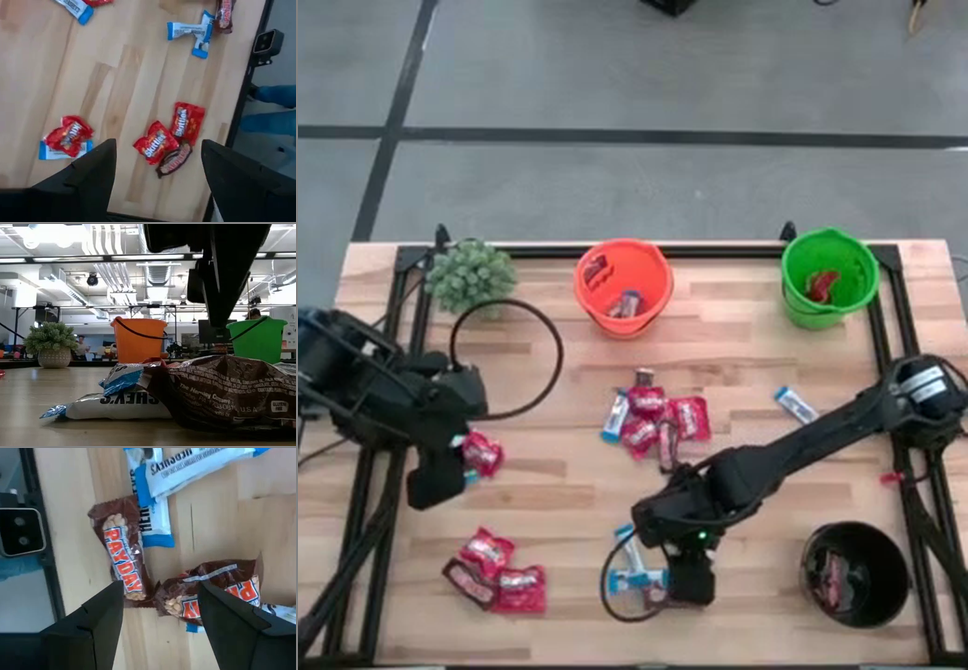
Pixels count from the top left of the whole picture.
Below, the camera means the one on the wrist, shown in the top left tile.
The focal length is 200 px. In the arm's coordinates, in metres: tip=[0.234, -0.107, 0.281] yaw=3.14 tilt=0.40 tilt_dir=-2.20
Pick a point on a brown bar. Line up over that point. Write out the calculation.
Brown bar: at (174, 162)
Where the gripper would land: (112, 118)
Offset right in the picture: about 0.118 m
Offset up in the picture: about -0.087 m
Picture right, in the arm's axes = (cos(yaw), sin(yaw)) = (cos(3.14), sin(3.14)) = (-1.000, 0.002)
Picture up, in the arm's axes = (-sin(yaw), cos(yaw)) = (-0.002, -1.000)
Move = offset right * picture right + offset up * picture up = 0.118 * (-1.000, 0.002) + (-0.087) * (-0.002, -1.000) = (-0.118, 0.087) m
New position = tip + move = (0.234, -0.107) + (-0.118, 0.087) = (0.116, -0.020) m
Distance to move = sqrt((-0.118)^2 + 0.087^2) = 0.147 m
Lined up to begin with (within 0.02 m)? 0.147 >= 0.02, so no
